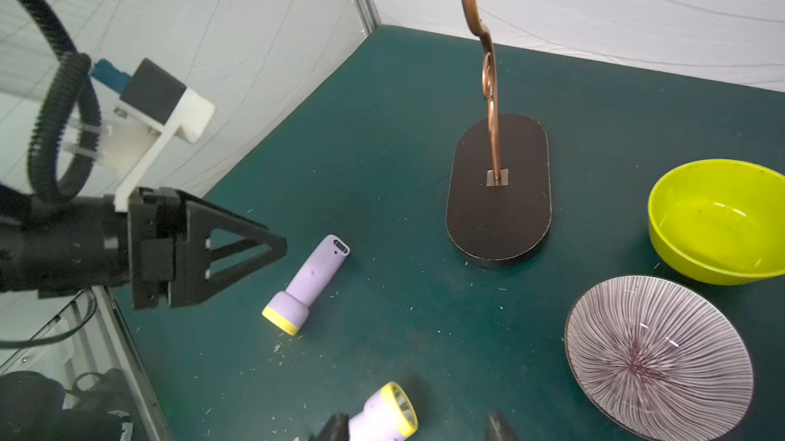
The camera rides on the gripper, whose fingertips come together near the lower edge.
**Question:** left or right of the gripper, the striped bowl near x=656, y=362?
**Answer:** right

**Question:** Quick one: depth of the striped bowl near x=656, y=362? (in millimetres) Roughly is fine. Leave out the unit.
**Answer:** 265

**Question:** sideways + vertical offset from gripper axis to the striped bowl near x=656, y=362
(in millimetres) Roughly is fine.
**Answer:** 204 to the right, 109 down

